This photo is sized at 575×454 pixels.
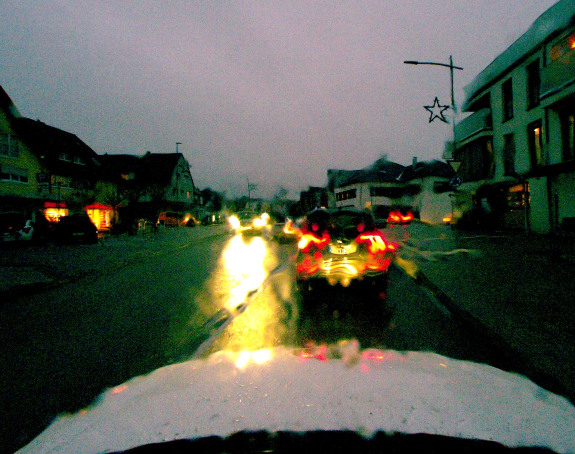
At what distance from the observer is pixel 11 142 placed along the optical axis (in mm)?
32964

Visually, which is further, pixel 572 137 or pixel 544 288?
pixel 572 137

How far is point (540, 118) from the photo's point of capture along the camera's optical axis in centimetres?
1711

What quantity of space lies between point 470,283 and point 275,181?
1379 cm

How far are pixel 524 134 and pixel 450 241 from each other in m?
8.78

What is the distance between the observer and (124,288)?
754 cm

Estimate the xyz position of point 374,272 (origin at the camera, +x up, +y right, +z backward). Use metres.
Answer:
(-0.80, 1.60, -6.46)

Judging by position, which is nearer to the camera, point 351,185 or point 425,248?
point 425,248

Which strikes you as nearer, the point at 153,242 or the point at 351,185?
the point at 153,242

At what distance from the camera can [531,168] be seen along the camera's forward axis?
18.1 m

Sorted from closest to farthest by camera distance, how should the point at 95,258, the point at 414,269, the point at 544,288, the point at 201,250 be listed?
the point at 544,288 → the point at 414,269 → the point at 95,258 → the point at 201,250

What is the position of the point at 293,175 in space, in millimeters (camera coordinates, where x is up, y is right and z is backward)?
(2766, 414, -19614)

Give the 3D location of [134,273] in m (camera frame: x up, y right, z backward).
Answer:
(-1.11, -3.68, -9.24)

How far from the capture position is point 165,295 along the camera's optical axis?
7108 mm

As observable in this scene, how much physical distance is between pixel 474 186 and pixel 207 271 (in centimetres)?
2059

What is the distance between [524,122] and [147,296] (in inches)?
804

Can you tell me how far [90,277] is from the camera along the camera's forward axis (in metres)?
8.82

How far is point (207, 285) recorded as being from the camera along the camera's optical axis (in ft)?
25.5

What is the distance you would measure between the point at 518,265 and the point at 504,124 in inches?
625

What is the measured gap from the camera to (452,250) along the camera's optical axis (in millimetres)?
11660

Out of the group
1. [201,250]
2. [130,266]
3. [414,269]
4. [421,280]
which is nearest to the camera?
[421,280]

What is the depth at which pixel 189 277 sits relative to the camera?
29.5ft

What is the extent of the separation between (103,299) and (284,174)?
45.1 feet
